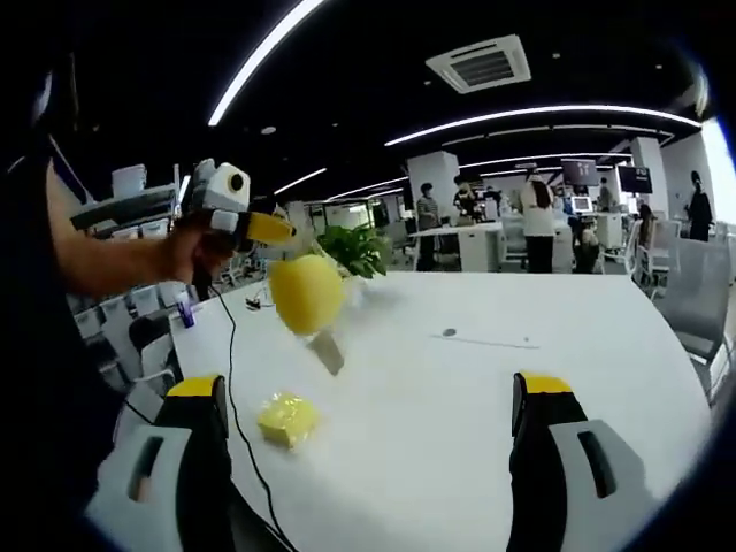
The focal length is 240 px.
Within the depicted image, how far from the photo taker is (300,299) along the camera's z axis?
0.207 metres

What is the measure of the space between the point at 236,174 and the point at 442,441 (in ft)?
1.567

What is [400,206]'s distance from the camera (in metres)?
5.869

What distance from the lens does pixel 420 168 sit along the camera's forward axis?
5.525m

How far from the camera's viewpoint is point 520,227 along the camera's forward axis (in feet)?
8.714

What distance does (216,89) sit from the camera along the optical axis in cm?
160.5

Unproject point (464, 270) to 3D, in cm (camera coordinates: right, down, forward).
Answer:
(130.2, 0.4, 318.0)

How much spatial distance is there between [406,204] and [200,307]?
524.6 cm

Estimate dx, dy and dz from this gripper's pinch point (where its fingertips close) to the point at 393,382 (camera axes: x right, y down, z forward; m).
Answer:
(0.038, 0.173, 0.329)

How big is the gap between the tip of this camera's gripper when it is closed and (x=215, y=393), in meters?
0.092

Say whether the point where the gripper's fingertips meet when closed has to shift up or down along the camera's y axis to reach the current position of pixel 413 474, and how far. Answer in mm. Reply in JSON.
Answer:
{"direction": "down", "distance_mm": 219}

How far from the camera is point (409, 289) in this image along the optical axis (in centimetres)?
103.3

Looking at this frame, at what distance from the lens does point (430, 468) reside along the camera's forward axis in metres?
0.240

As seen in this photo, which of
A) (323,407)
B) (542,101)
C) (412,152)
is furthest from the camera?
(412,152)

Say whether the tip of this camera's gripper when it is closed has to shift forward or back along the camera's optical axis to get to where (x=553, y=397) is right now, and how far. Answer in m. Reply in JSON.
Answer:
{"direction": "back", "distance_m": 0.064}

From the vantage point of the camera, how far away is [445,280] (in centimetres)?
107.1

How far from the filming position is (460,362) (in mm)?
472

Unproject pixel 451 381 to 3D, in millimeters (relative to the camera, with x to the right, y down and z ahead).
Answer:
(159, 217, 420)

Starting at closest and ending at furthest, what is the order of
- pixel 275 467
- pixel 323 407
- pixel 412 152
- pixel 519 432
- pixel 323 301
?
pixel 519 432, pixel 323 301, pixel 275 467, pixel 323 407, pixel 412 152

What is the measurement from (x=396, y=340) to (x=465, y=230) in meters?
2.798

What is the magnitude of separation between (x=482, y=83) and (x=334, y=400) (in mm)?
2907

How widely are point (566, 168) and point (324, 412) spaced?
337.4cm

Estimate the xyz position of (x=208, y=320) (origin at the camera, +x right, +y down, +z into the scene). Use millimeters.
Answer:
(-831, 257, 1032)

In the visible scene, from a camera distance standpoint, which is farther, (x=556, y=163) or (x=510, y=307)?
(x=556, y=163)

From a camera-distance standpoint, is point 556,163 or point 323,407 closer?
point 323,407

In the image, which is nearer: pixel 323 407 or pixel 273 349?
pixel 323 407

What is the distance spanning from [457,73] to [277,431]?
9.053ft
